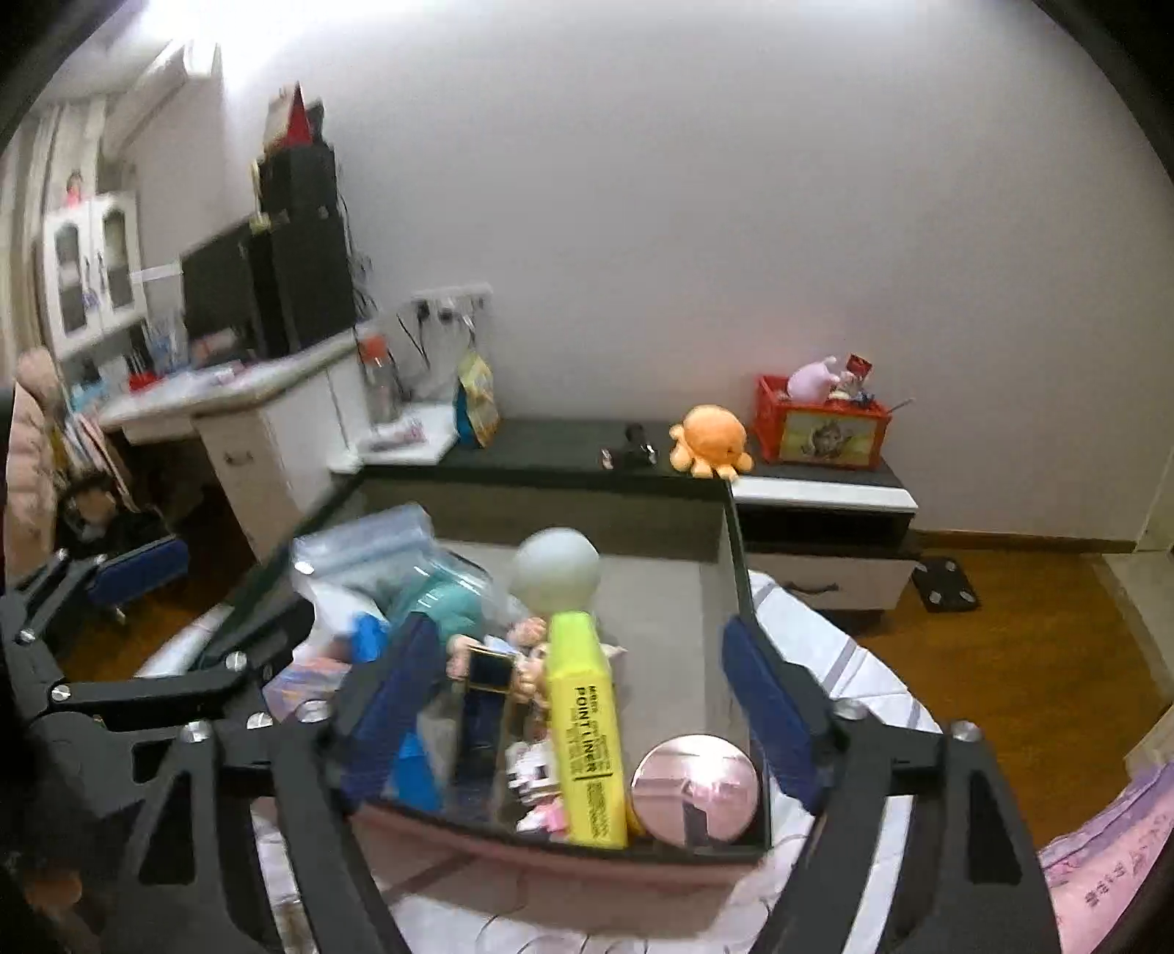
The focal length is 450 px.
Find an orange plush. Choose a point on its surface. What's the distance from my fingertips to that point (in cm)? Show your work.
Where the fingertips would meet: at (581, 628), depth ≈ 12.9 cm
Orange plush: at (711, 439), depth ≈ 94.3 cm
Forward = object depth - fingertip depth = 94.3 - 12.9 = 81.4 cm
Right of the fingertips ≈ 28.8 cm
Down from the fingertips ≈ -17.5 cm
Straight-line distance = √(forward² + right² + down²) = √(81.4² + 28.8² + (-17.5)²) = 88.1 cm
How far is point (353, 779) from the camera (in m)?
0.06
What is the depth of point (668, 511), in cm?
30.1
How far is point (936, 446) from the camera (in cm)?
111.2
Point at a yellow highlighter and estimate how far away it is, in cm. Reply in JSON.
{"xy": [585, 733], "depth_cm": 15.5}
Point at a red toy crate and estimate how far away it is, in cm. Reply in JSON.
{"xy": [829, 435], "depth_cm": 96.7}
